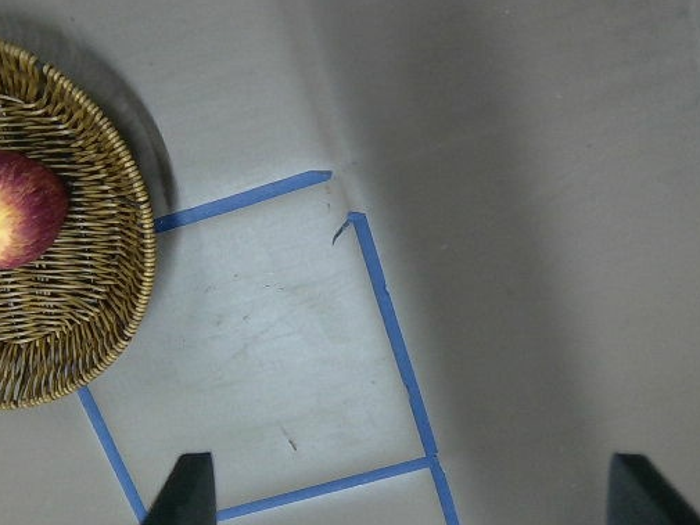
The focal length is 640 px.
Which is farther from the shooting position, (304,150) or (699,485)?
(699,485)

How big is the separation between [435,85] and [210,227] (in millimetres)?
177

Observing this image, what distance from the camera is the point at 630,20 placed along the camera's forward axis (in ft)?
1.303

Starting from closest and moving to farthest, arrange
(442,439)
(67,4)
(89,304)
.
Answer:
1. (67,4)
2. (89,304)
3. (442,439)

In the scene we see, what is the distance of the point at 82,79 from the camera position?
1.341 ft

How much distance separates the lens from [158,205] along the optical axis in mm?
433

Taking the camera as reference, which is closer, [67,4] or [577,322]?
[67,4]

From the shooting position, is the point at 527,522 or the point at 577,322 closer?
the point at 577,322

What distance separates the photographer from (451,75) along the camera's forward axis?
0.408 meters

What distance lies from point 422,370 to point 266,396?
4.56 inches

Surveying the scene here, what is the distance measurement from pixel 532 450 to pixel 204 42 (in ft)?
1.225

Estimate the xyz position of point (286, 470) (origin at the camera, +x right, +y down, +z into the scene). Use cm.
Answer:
(-4.9, 15.9, 49.2)

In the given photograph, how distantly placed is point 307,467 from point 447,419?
11.3cm

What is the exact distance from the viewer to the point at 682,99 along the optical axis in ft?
1.349

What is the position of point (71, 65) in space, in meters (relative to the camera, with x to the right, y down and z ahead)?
(-0.177, -0.125, 0.406)

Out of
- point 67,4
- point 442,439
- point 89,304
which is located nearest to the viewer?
point 67,4

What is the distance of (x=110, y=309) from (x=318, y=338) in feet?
0.475

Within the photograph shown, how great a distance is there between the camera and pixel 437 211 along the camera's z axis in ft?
1.422

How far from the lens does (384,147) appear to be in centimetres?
42.1

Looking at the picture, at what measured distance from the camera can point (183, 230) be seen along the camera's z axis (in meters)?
0.438

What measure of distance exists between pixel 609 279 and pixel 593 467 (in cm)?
15.2

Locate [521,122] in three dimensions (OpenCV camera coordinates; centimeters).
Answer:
(11.2, -9.1, 41.6)

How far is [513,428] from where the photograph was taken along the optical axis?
18.95 inches
